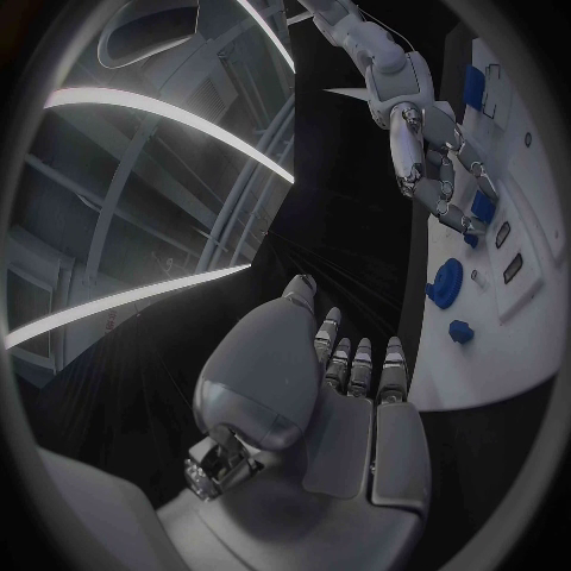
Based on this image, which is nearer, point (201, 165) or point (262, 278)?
point (262, 278)

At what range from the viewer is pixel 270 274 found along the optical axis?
1.432 meters

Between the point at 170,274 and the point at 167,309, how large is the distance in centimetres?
166.2

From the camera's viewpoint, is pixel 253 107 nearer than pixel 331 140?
No

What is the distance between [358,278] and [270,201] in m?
2.651

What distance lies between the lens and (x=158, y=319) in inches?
30.32

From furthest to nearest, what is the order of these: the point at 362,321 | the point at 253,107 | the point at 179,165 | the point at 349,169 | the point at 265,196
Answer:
1. the point at 265,196
2. the point at 253,107
3. the point at 179,165
4. the point at 349,169
5. the point at 362,321

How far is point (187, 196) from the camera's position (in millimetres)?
1881

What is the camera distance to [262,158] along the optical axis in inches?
75.24

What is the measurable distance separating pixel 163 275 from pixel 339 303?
2.468 metres

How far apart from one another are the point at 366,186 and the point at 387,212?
260mm

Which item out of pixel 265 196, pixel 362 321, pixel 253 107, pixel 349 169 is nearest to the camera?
pixel 362 321

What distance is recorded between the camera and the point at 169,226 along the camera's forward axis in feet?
6.286

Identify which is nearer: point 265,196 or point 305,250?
point 305,250

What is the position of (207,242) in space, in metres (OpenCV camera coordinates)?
(-1.248, -0.551, 2.303)

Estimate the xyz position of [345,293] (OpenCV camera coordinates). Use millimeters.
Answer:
(423, 40, 1149)

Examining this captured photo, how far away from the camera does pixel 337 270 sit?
125.1 cm

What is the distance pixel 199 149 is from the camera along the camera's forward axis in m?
1.827

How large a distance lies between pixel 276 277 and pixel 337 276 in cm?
51.0

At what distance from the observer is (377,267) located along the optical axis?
3.800ft

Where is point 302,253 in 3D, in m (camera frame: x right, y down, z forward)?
(0.130, -0.229, 1.413)

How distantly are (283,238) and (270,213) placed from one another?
2005mm

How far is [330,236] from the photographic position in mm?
1392
